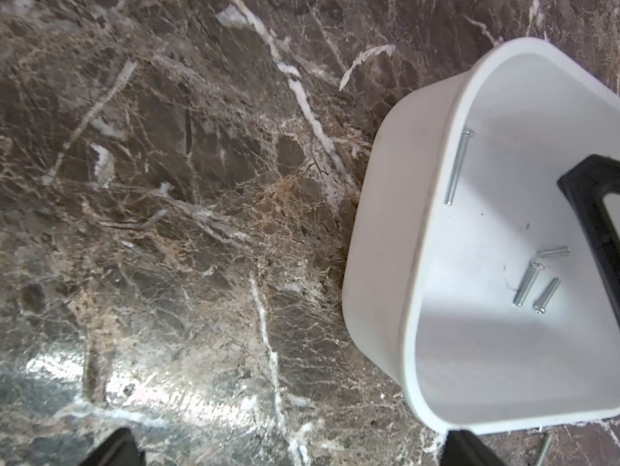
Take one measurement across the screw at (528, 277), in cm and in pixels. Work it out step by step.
Actual size: about 3.3 cm
Endpoints: (514, 304), (538, 262)
Apparent size = sqrt((538 - 514)^2 + (304 - 262)^2) = 48 px
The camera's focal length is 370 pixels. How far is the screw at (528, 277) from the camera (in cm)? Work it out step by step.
Distance = focal length * actual size / apparent size = 370 * 3.3 / 48 = 25.4 cm
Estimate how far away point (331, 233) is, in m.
0.20
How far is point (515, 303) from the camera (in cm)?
26.2
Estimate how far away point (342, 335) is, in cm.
21.3
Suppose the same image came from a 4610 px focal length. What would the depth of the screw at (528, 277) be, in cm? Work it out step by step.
Distance = focal length * actual size / apparent size = 4610 * 3.3 / 48 = 316.9 cm
